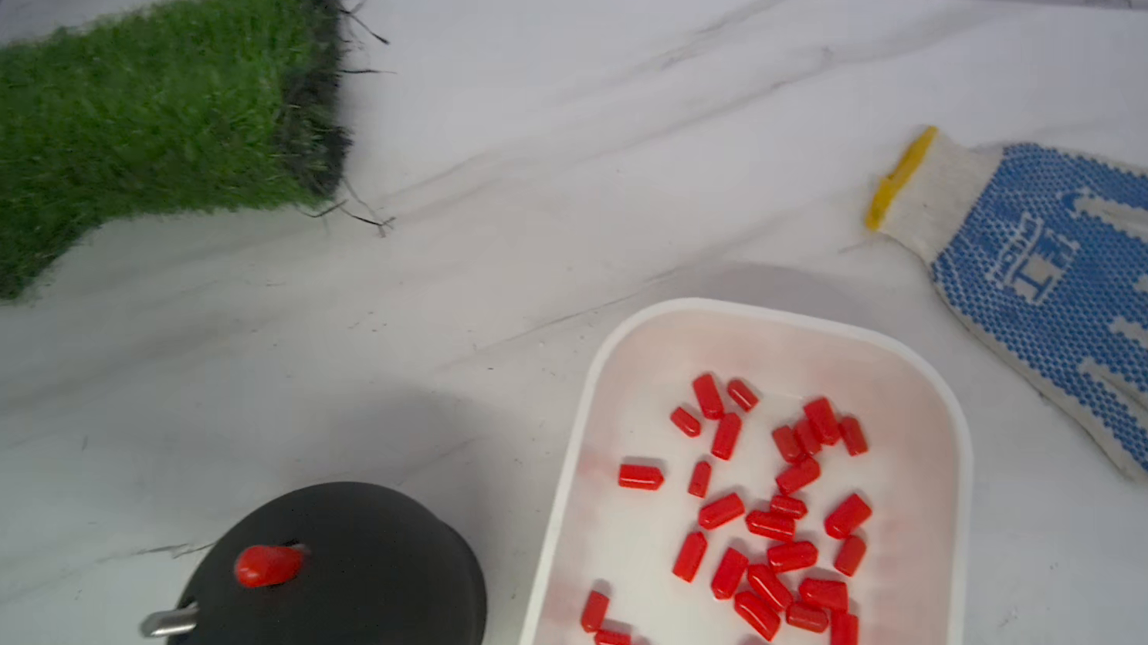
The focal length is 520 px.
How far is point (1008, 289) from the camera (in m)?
0.287
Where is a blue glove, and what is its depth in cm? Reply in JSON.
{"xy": [1138, 332], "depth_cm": 27.3}
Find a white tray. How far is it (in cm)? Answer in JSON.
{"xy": [613, 538], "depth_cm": 28.1}
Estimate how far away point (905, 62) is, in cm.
33.8
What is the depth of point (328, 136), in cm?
35.5
